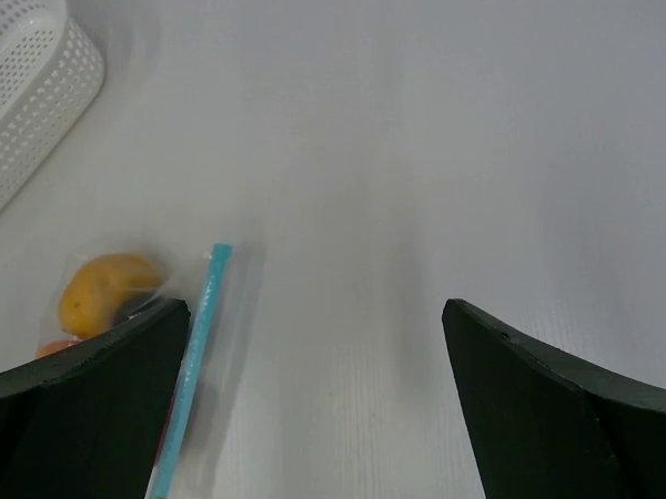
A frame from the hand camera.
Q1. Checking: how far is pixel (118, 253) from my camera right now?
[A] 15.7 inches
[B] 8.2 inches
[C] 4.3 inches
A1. A

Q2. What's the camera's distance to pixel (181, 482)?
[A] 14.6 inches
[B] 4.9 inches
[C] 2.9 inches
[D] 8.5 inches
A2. A

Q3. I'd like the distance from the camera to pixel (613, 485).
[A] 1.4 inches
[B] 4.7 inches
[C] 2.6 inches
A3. C

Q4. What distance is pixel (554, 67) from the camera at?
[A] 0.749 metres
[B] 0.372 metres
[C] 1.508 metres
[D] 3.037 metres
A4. B

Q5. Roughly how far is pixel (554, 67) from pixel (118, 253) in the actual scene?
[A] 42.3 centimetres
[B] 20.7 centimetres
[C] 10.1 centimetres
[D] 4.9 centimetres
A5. A

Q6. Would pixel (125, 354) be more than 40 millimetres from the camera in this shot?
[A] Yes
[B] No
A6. A

